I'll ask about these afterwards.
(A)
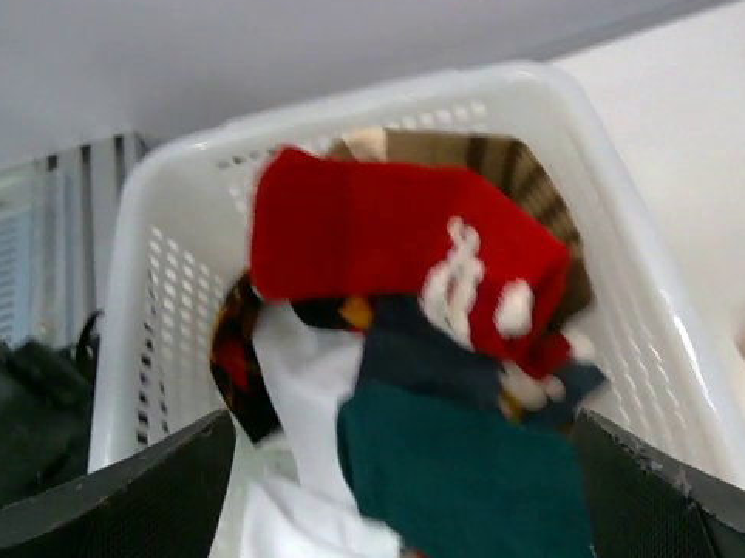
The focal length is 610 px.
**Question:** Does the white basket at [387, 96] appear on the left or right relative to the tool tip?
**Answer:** left

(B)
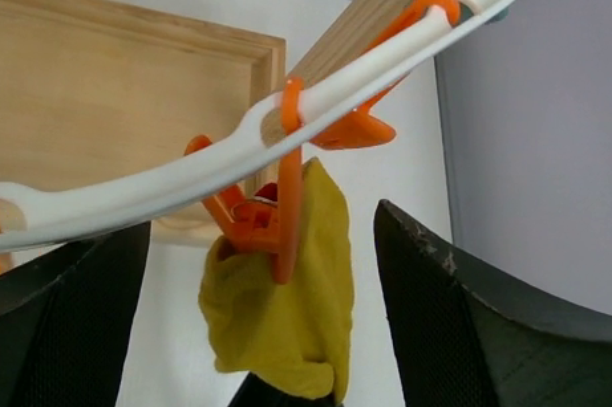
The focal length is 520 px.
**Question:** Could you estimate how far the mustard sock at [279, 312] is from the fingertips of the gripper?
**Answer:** approximately 6.0 cm

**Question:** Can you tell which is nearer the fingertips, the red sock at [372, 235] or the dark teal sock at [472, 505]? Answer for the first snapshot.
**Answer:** the dark teal sock

